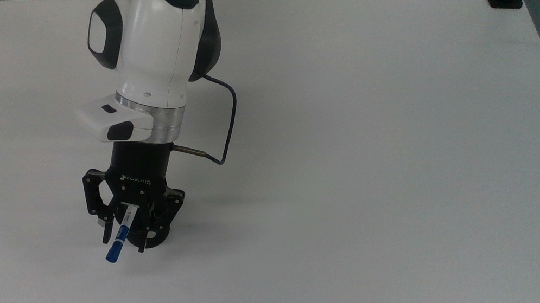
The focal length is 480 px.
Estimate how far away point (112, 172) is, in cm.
64.0
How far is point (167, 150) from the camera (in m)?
0.618
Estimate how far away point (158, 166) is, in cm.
61.7
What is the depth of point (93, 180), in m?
0.646
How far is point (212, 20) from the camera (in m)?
0.665
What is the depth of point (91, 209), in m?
0.664
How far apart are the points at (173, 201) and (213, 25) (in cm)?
24.8
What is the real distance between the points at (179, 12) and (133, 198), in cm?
25.4
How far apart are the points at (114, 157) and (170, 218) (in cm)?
11.5
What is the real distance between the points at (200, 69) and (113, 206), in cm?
22.5
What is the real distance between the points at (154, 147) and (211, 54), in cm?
16.3
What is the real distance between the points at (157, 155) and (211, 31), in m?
0.193
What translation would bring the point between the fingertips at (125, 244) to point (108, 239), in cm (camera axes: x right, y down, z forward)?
-2.2, -0.9, -0.5
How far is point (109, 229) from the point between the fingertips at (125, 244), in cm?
3.6
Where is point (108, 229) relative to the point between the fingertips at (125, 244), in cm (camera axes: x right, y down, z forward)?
-1.9, -2.4, -2.1
